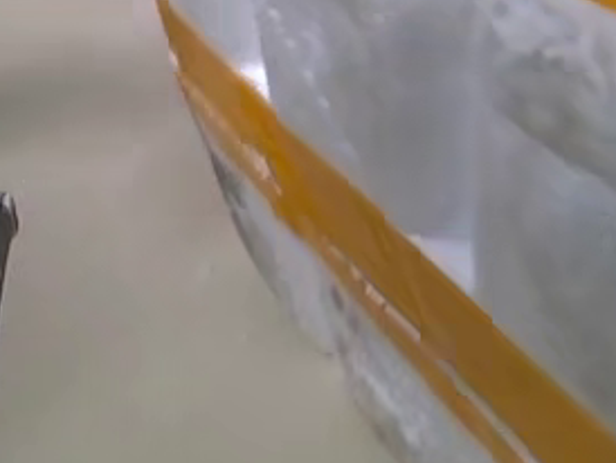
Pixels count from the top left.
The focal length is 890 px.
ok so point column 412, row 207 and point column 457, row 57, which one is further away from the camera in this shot point column 412, row 207
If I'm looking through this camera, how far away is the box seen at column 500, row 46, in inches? 4.8
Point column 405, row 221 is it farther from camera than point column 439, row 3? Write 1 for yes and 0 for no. 1
